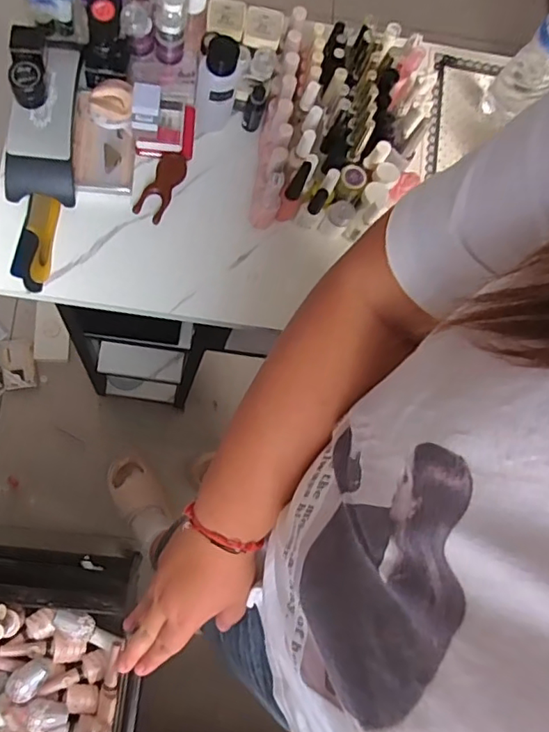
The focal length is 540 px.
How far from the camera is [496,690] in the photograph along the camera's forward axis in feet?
0.631

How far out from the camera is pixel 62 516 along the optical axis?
1.232 metres

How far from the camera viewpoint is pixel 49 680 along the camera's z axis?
1.914ft

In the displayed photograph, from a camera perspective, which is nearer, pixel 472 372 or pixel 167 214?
pixel 472 372

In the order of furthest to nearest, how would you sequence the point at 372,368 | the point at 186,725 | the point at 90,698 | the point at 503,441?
the point at 186,725, the point at 90,698, the point at 372,368, the point at 503,441

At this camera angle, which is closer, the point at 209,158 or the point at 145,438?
the point at 209,158

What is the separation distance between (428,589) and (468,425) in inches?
2.65

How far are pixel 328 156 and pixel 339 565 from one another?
1.745 ft

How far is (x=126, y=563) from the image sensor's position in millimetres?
1099

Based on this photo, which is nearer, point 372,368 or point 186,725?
point 372,368

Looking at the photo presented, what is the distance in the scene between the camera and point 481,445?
0.219 m

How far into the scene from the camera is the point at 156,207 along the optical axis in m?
0.674

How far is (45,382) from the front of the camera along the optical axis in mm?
1294

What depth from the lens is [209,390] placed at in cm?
138.4

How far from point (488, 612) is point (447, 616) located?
0.050ft

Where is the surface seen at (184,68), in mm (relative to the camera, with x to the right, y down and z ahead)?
(-119, -366, 696)

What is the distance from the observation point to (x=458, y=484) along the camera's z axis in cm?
22.2

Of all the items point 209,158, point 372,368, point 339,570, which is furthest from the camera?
point 209,158

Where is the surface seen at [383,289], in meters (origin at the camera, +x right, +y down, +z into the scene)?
(0.064, -0.046, 0.358)

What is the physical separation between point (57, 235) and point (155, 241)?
0.118 meters

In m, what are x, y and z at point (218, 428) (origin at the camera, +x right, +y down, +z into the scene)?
(-0.159, 0.172, 1.440)

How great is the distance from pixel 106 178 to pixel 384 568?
1.984ft

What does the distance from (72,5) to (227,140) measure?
0.239 metres
